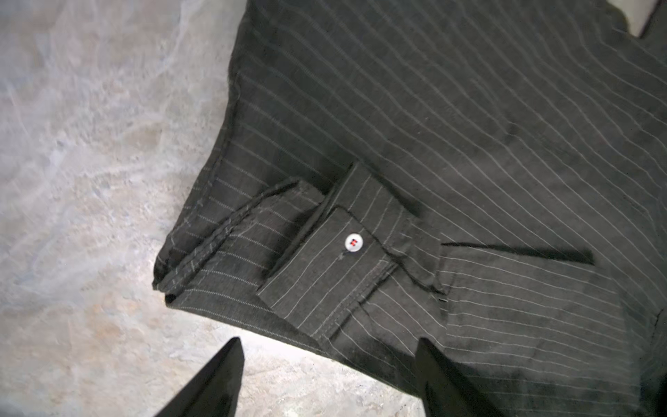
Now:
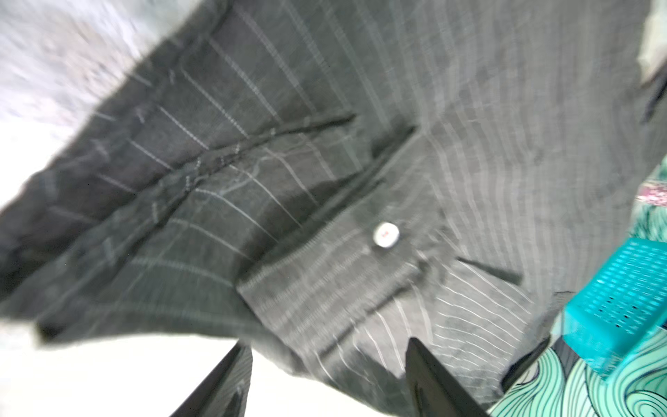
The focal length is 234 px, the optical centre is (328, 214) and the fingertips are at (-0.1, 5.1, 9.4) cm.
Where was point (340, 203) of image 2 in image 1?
[309, 230]
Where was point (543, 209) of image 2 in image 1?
[557, 175]
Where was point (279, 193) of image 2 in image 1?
[277, 227]
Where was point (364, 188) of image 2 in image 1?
[323, 216]
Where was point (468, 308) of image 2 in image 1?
[517, 296]
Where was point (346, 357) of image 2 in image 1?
[361, 343]
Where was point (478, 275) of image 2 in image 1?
[505, 258]
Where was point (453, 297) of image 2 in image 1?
[486, 285]
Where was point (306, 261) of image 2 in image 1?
[293, 271]
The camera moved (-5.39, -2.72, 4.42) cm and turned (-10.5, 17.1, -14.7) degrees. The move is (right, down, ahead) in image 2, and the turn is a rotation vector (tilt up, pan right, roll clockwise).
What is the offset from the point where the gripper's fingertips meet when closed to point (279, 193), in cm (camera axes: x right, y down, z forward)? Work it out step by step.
Same point in image 1: (277, 227)
Lens distortion: small
Without the rotation = (277, 227) rotated by (10.5, -17.1, 14.7) degrees = (200, 158)
Parallax in x = 200 - 279 = -79 px
Pixels from centre = 200 - 328 = -128 px
Depth = (focal length * move right - pixels from centre * move ahead) / parallax = (234 * (-5.39) - (-128) * 4.42) / (-79) = (-1261.26 - (-565.76)) / (-79) = -695.5 / (-79) = 8.8 cm
Right of the camera = (x - centre x) * depth / focal length = (279 - 328) * 8.8 / 234 = -1.8 cm
Down from the camera = (y - centre y) * depth / focal length = (193 - 214) * 8.8 / 234 = -0.8 cm
Offset = (right, down, depth) - fingertips = (-1.8, -0.8, 8.8) - (-0.1, 5.1, 9.4) = (-1.7, -5.9, -0.6) cm
Is that point where the fingertips would close? no
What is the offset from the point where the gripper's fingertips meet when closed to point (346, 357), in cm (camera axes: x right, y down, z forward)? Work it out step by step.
Same point in image 1: (361, 343)
Lens distortion: small
Without the rotation = (361, 343) rotated by (10.5, -17.1, 14.7) degrees = (265, 289)
Parallax in x = 265 - 346 = -81 px
Pixels from centre = 265 - 328 = -63 px
Depth = (focal length * move right - pixels from centre * move ahead) / parallax = (234 * (-5.39) - (-63) * 4.42) / (-81) = (-1261.26 - (-278.46)) / (-81) = -982.8 / (-81) = 12.1 cm
Right of the camera ~ 0.9 cm
Down from the camera ~ 6.9 cm
Offset = (right, down, depth) - fingertips = (0.9, 6.9, 12.1) - (-0.1, 5.1, 9.4) = (1.0, 1.8, 2.7) cm
Is that point where the fingertips would close? no
